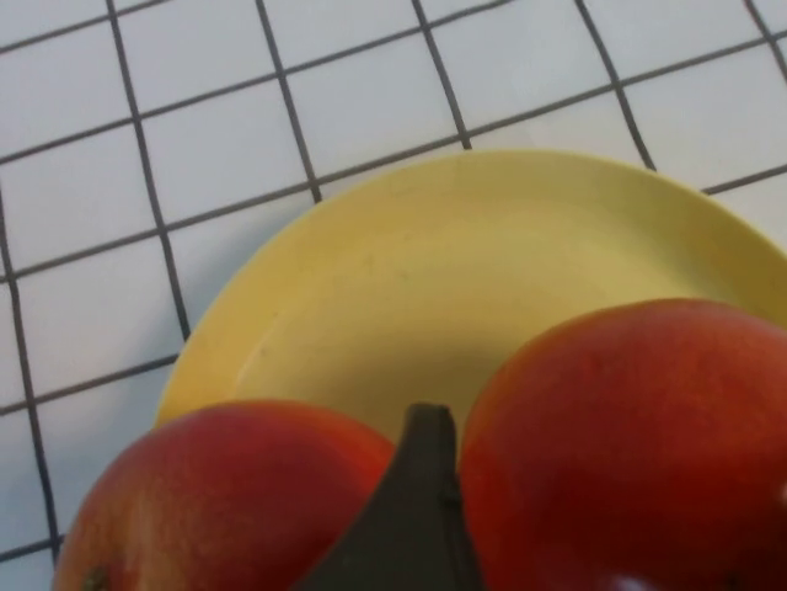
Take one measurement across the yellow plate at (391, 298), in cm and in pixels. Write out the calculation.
True size ~ 15.3 cm
Edges: (173, 374), (720, 208)
Apparent size = sqrt((720 - 173)**2 + (374 - 208)**2) = 572 px
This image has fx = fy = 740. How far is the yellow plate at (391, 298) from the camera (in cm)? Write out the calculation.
Distance = focal length * true size / apparent size = 740 * 15.3 / 572 = 19.8 cm
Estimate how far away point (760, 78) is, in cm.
21.9
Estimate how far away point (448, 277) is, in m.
0.214
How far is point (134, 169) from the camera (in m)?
0.240
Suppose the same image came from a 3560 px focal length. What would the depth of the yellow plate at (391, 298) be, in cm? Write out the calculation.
Distance = focal length * true size / apparent size = 3560 * 15.3 / 572 = 95.2 cm
